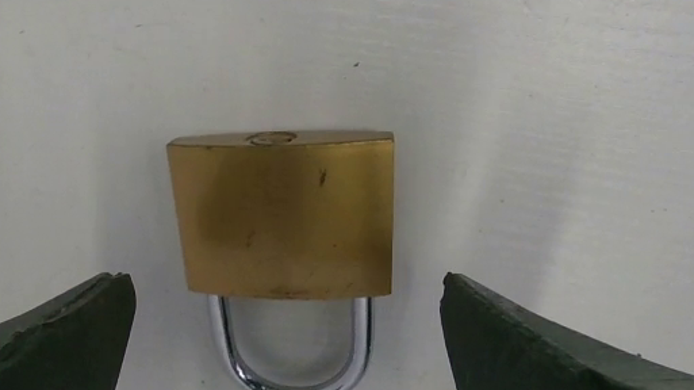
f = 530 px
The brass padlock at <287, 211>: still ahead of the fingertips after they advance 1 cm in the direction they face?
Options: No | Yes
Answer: Yes
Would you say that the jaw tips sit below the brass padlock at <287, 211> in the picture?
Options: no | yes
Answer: yes
